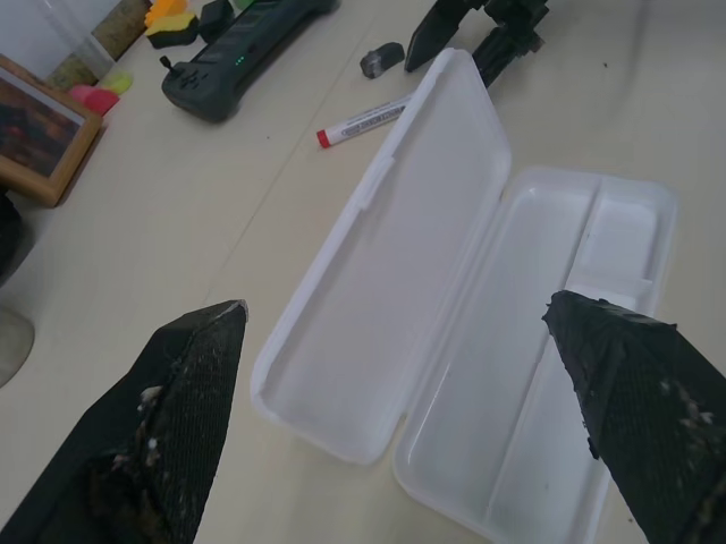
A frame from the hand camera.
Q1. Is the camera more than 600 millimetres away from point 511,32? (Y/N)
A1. N

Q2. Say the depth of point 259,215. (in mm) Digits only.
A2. 352

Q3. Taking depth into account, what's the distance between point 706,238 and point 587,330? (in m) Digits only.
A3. 0.196

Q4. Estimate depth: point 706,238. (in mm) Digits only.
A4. 226

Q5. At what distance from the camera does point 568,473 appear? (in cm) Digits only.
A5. 19.6

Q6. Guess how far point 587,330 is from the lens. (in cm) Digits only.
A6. 8.6

